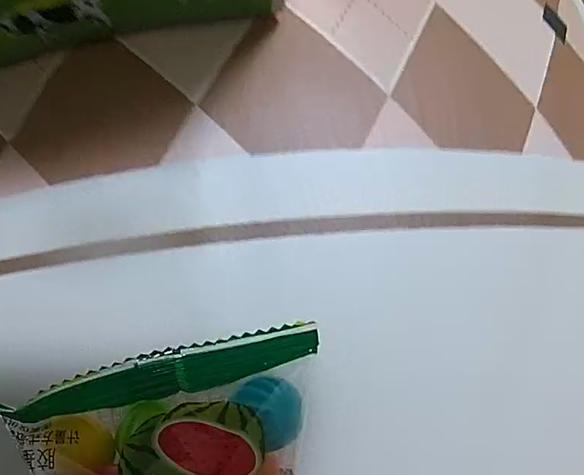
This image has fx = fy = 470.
The camera's distance to the spot at pixel (158, 34) comes out to 11.5 centimeters.
Relative to the camera, the spot at pixel (287, 127) sits at a depth of 11.5 centimeters.
The spot at pixel (149, 117) has a depth from the camera of 11.1 centimeters.
The spot at pixel (149, 117) lies at a distance from the spot at pixel (337, 0) of about 6.4 centimeters.
The range from the camera to the spot at pixel (350, 332) is 10.9 centimeters.
Looking through the camera, the spot at pixel (337, 0) is about 12.4 centimeters away.
